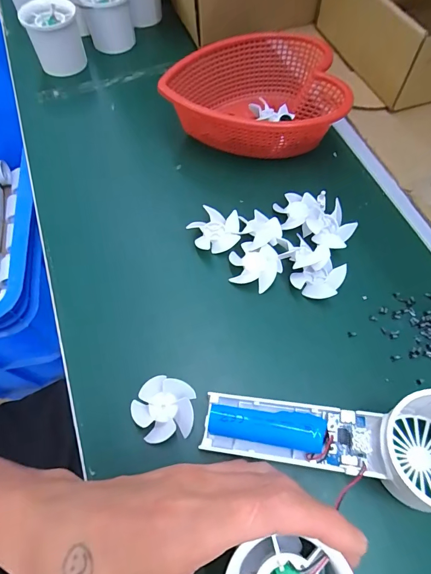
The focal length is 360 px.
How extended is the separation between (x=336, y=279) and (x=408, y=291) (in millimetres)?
57

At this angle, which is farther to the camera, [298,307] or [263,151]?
[263,151]

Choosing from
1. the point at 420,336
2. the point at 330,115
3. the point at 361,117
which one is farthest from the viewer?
the point at 361,117

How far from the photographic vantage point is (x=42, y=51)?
0.393 m

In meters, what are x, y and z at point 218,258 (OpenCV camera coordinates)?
(0.002, -0.023, 0.289)

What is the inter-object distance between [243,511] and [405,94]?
0.377 m

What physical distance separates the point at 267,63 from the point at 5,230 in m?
0.683

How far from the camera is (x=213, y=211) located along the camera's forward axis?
294 mm

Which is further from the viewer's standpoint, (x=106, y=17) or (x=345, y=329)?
(x=106, y=17)

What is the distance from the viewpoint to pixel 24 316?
405mm

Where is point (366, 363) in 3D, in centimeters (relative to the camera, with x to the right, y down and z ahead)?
(10.6, 5.4, 25.2)

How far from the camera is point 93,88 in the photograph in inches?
15.33

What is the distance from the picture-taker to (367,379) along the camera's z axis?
247mm

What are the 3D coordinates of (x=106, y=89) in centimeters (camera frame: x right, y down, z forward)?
(-11.9, -21.6, 39.1)

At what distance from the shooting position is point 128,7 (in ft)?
1.306

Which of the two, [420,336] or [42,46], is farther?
[42,46]

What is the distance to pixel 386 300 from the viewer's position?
27.2 cm

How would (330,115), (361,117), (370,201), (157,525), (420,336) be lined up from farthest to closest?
(361,117), (370,201), (330,115), (420,336), (157,525)

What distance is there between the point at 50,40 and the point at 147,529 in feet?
1.459

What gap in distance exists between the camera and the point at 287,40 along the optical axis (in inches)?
13.40

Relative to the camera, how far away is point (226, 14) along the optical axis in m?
0.415

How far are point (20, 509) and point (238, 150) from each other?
30.4 cm

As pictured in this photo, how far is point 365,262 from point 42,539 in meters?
0.270
